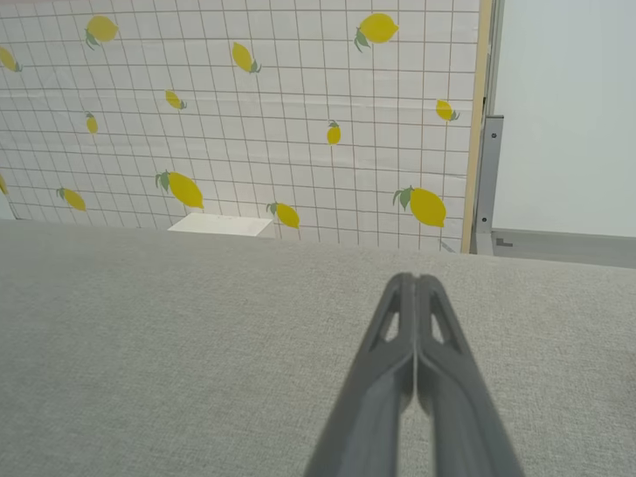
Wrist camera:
the surface at column 481, row 97/the surface at column 563, row 218 closer to camera ... surface at column 481, row 97
the surface at column 309, row 49 depth (from camera) (mm) ... 862
spatial distance the surface at column 481, row 97 to the surface at column 11, row 377 (mm) ... 779
the surface at column 167, row 317 or the surface at column 186, row 260 farther away ... surface at column 186, row 260
camera depth of the surface at column 11, row 377 (mm) ... 330
estimated depth of the surface at column 449, row 152 (mm) ... 849
